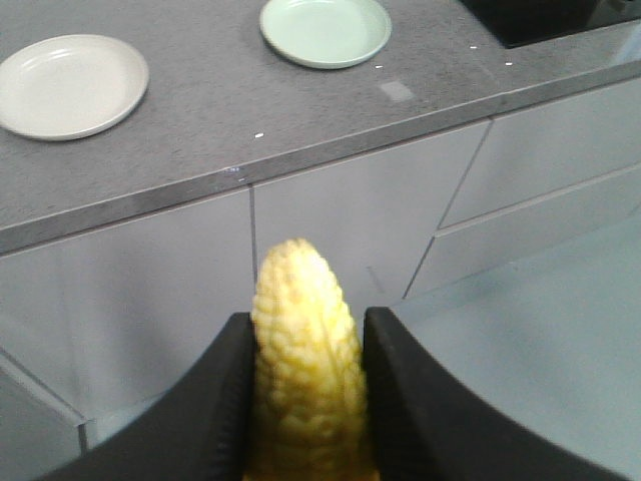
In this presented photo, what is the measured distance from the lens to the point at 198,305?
0.891 metres

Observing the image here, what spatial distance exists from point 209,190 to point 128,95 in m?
0.172

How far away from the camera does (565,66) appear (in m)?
0.778

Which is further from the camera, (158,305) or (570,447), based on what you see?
(570,447)

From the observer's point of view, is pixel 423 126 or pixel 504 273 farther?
pixel 504 273

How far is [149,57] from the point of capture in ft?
2.401

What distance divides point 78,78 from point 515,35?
2.195 ft

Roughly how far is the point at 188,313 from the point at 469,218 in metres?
0.612

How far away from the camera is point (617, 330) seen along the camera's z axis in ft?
4.742

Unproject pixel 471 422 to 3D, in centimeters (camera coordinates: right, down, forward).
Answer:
(2.3, 3.0, 7.3)

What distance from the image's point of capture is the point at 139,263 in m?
0.719

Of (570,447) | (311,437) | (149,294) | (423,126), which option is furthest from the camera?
(570,447)

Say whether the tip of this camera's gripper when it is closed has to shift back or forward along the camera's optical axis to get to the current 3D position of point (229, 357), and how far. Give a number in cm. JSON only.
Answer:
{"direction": "back", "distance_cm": 2.7}

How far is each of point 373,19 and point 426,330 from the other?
3.000 feet

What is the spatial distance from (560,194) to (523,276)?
1.432 feet

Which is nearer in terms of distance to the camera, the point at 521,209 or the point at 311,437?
the point at 311,437

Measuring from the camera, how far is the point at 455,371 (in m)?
1.349

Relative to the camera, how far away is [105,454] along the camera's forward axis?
0.214ft

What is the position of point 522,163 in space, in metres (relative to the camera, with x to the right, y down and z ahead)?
(0.406, -0.105, 0.957)

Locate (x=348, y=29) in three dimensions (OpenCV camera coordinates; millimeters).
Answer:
(60, -299, 791)

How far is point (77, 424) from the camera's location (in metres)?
1.111

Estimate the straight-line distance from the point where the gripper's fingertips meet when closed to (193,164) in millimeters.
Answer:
532

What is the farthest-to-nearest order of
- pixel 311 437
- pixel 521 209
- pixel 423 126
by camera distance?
pixel 521 209
pixel 423 126
pixel 311 437

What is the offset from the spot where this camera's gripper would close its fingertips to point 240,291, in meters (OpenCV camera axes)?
(-0.127, 0.103, 0.792)

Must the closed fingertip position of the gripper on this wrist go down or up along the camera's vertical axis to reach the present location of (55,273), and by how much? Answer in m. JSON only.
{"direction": "down", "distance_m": 0.042}

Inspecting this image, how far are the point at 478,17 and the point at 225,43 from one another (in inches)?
16.57

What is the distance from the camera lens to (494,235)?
47.70 inches
